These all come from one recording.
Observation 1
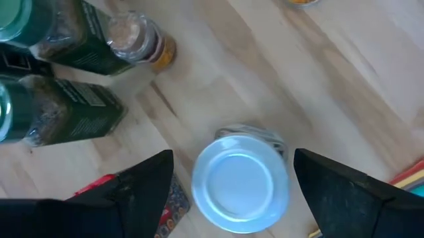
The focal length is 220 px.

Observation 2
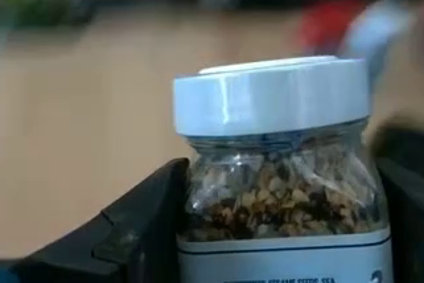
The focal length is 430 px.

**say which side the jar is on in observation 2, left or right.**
right

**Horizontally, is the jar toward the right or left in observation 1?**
left

